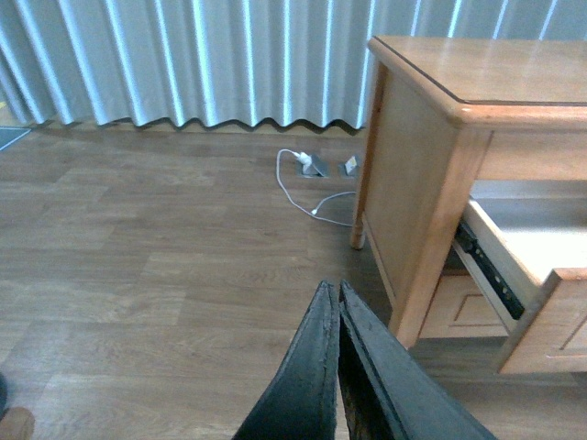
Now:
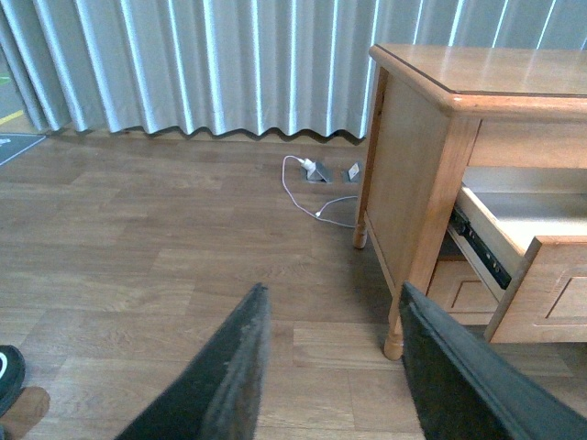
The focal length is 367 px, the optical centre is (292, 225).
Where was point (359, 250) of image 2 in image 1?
[356, 251]
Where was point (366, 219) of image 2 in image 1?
[364, 220]
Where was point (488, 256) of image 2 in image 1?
[497, 279]
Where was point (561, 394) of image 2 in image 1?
[567, 406]
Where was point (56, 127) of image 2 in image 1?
[41, 120]
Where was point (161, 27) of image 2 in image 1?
[147, 13]
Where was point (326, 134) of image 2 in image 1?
[322, 124]
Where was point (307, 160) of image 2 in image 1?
[303, 154]
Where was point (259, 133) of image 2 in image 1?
[252, 124]
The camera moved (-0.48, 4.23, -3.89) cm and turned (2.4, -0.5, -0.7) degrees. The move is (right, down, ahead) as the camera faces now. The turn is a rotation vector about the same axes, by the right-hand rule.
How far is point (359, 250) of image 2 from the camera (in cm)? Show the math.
In image 1: (356, 251)
Lens distortion: small
Without the rotation = (356, 251) rotated by (-2.4, 0.5, 0.7) degrees = (359, 267)
Shift in y = 267 - 250 = 17 px
Pixels from centre = 267 - 225 = 42 px
Depth = (focal length × move down - pixels from centre × move ahead) / shift = (367 × 4.23 - 42 × (-3.89)) / 17 = (1552.41 - (-163.38)) / 17 = 1715.79 / 17 = 100.9 cm
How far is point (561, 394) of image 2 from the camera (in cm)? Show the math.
In image 1: (567, 406)
Lens distortion: small
Without the rotation = (567, 406) rotated by (-2.4, 0.5, 0.7) degrees = (576, 430)
Shift in y = 430 - 394 = 36 px
Pixels from centre = 430 - 225 = 205 px
Depth = (focal length × move down - pixels from centre × move ahead) / shift = (367 × 4.23 - 205 × (-3.89)) / 36 = (1552.41 - (-797.45)) / 36 = 2349.86 / 36 = 65.3 cm
